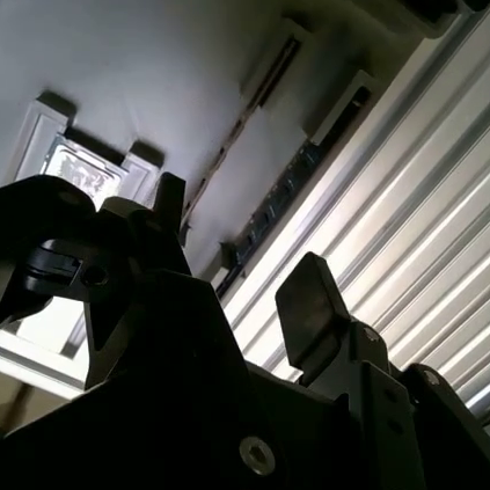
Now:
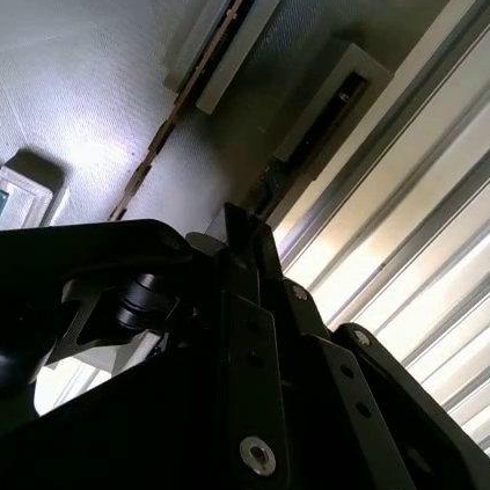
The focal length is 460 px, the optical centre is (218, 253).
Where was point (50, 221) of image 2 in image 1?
[152, 192]
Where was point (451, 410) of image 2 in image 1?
[444, 340]
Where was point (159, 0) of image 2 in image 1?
[235, 42]
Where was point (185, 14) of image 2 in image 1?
[252, 50]
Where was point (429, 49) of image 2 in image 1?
[414, 68]
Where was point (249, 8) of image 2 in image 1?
[296, 49]
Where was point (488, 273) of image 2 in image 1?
[466, 228]
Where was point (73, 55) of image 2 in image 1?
[177, 78]
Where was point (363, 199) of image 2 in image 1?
[371, 173]
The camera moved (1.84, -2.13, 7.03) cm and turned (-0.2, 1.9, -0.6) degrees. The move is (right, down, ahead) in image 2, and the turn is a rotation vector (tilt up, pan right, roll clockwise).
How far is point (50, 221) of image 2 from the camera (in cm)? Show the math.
In image 1: (152, 192)
Lens distortion: small
Corrected for the turn = (152, 192) rotated by (0.2, -1.9, 0.6) degrees = (137, 189)
Parallax in x = 137 − 50 = 87 px
Pixels from centre = 137 − 218 = -81 px
Depth = (focal length × move right − pixels from centre × move ahead) / parallax = (460 × 1.84 − (-81) × 7.03) / 87 = (846.4 − (-569.43)) / 87 = 1415.83 / 87 = 16.3 cm
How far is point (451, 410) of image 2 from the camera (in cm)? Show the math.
In image 1: (444, 340)
Lens distortion: small
Corrected for the turn = (444, 340) rotated by (0.2, -1.9, 0.6) degrees = (424, 339)
Parallax in y = 339 − 410 = -71 px
Pixels from centre = 339 − 253 = 86 px
Depth = (focal length × move down − pixels from centre × move ahead) / parallax = (460 × (-2.13) − 86 × 7.03) / (-71) = (-979.8 − 604.58) / (-71) = -1584.38 / (-71) = 22.3 cm
